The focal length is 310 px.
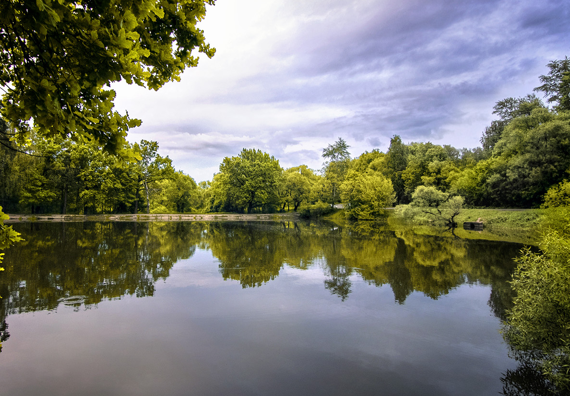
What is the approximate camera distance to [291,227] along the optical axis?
33702 mm

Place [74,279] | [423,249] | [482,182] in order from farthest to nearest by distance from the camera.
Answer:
[482,182]
[423,249]
[74,279]

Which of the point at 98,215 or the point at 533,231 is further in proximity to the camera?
the point at 98,215

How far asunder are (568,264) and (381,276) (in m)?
7.06

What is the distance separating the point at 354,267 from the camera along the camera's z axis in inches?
518

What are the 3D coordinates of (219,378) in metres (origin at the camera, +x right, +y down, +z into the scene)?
(-1.05, 2.95, 5.04)

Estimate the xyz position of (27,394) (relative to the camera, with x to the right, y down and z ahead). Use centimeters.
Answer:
(-370, 284, 459)

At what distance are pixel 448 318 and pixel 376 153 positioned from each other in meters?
61.4

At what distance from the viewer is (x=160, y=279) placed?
1106 centimetres

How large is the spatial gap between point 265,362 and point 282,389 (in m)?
0.80

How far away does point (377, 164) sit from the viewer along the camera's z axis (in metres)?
55.5

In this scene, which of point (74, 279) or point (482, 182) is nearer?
point (74, 279)

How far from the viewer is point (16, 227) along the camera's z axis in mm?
26481

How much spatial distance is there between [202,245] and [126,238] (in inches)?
251

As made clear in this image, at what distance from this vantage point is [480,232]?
25.2 metres

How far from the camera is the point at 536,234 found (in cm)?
2008

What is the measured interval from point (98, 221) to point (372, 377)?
131ft

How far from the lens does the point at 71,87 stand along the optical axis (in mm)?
3020

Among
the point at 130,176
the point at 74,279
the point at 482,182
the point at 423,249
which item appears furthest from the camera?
the point at 130,176

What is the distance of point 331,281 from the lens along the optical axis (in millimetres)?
10977

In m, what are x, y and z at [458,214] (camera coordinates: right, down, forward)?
(18.31, 1.70, 31.41)

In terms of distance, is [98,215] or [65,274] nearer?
[65,274]

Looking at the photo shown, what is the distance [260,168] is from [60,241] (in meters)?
35.9
